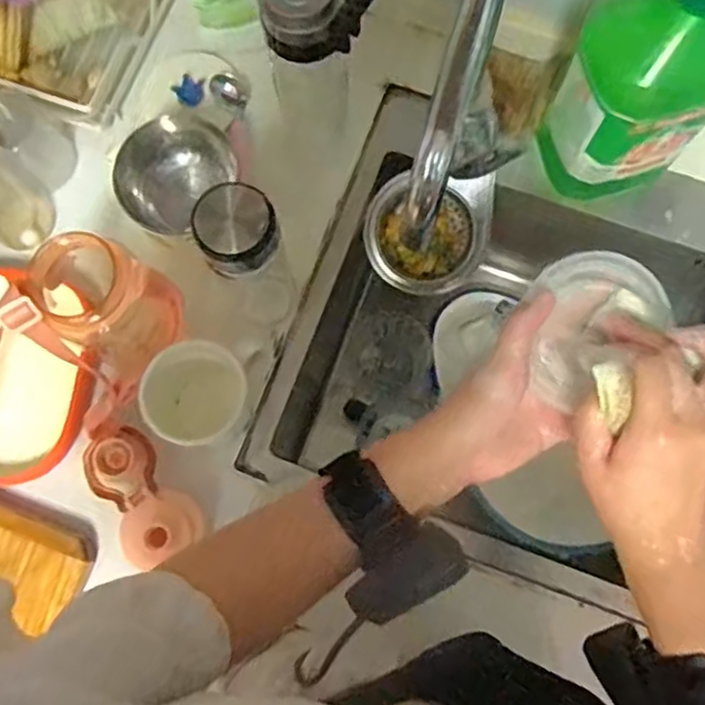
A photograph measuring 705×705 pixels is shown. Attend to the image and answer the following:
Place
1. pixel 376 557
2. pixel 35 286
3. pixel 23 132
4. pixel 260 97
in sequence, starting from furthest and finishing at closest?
pixel 260 97 → pixel 23 132 → pixel 35 286 → pixel 376 557

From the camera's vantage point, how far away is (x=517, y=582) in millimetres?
650

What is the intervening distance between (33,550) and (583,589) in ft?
1.677

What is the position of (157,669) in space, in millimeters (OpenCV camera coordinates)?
(-103, 167, 361)

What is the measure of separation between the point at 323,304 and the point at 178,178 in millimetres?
192

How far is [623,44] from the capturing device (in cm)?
53.7

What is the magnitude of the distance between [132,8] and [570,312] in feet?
1.903

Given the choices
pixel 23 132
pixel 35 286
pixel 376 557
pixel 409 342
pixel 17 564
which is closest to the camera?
pixel 376 557

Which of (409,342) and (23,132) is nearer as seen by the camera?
(23,132)

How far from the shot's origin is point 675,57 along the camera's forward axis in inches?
20.97

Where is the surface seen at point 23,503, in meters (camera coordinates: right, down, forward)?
(-0.312, 0.143, 0.651)

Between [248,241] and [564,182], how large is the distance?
0.364 metres

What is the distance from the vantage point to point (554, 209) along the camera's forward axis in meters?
0.783

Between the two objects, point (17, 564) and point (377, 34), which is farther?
point (377, 34)

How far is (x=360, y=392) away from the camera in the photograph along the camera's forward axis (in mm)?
878

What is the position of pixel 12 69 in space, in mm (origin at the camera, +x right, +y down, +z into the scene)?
(-354, -295, 714)

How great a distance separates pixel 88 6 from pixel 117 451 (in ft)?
1.546

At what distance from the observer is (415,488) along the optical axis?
41.5 cm

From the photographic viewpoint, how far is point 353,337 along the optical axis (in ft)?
2.855

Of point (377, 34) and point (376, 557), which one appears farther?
point (377, 34)

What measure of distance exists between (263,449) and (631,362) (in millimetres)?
391

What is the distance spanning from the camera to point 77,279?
0.690 meters

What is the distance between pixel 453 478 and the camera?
0.412m
